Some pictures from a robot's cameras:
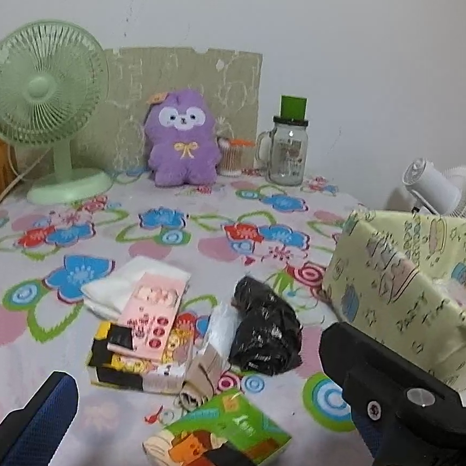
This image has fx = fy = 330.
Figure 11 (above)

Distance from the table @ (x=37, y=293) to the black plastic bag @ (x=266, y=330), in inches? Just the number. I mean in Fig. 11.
9.3

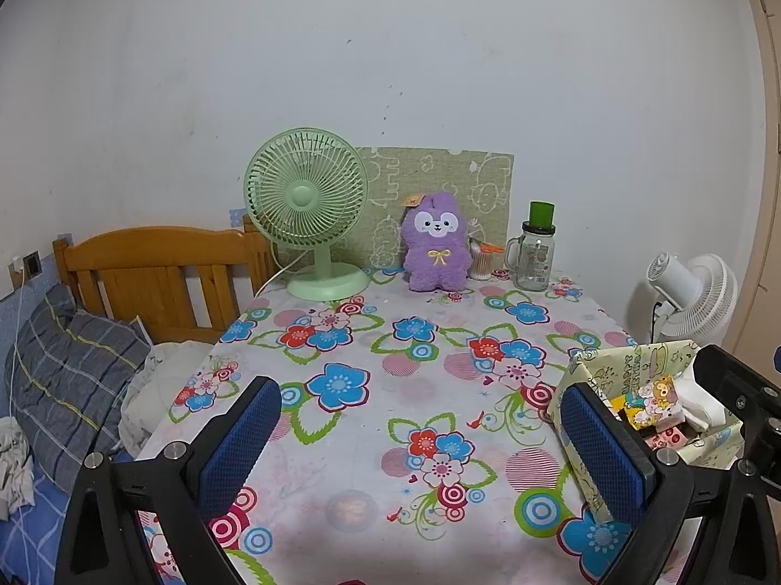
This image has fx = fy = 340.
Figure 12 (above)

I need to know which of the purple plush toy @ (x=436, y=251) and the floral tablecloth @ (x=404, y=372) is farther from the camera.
purple plush toy

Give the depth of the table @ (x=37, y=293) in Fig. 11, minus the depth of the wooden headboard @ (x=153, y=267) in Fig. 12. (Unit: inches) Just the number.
-16.3

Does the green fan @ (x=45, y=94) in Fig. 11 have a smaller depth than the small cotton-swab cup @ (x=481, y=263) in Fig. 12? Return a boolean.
true

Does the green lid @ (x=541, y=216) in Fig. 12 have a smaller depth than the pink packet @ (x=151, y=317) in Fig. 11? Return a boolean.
false

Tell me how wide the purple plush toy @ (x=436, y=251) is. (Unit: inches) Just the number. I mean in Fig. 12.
5.1

